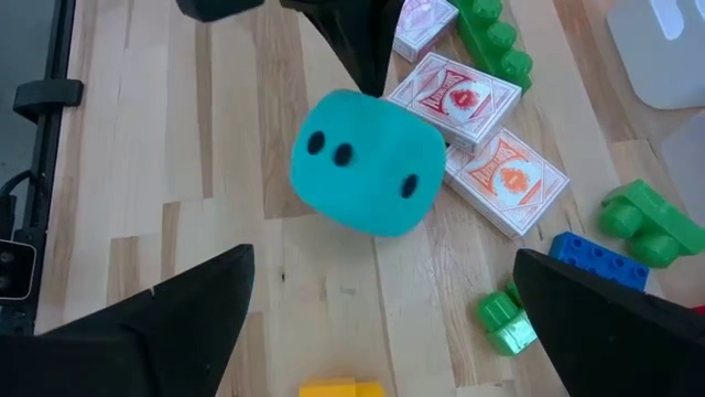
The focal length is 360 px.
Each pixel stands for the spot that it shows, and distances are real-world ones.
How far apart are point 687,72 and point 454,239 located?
227 mm

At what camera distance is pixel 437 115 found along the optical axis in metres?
0.30

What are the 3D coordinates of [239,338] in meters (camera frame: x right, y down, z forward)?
(-0.088, 0.106, 0.276)

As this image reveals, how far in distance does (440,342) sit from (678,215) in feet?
0.66

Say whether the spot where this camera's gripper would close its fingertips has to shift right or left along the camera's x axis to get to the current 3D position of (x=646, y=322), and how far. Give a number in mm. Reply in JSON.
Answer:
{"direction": "right", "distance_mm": 42}

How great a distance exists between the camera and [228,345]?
0.09 m

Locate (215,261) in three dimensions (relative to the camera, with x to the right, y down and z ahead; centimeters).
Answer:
(-3.5, 1.6, 9.1)

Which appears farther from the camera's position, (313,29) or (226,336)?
(313,29)

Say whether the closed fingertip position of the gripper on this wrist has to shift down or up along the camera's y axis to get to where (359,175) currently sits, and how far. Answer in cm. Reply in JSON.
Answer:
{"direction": "up", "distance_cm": 3.4}

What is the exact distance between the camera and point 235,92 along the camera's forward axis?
1.117 feet

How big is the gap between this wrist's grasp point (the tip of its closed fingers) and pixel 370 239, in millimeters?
189

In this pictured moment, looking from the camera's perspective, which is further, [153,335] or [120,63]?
[120,63]

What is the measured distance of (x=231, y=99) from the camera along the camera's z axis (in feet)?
1.11

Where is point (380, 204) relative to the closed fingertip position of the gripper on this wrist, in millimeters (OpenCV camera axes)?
(7, -16, 117)

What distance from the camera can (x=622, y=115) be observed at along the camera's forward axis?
32.9cm

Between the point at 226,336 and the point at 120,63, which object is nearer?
the point at 226,336

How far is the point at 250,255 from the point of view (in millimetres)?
105

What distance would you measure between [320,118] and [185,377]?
18.8 centimetres

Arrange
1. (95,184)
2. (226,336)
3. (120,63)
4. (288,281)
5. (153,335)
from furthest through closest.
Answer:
(120,63)
(95,184)
(288,281)
(226,336)
(153,335)

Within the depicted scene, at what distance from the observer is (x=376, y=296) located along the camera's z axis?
0.932 feet

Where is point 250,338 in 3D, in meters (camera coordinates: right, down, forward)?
(-0.079, 0.106, 0.276)

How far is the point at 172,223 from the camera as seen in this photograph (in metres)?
0.30

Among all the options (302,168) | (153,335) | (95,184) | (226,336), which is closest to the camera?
(153,335)

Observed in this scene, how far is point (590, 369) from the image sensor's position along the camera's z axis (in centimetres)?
7.7

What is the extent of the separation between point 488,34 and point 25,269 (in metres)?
0.43

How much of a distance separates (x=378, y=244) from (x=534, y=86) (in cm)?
21.4

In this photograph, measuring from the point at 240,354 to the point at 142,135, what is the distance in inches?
8.47
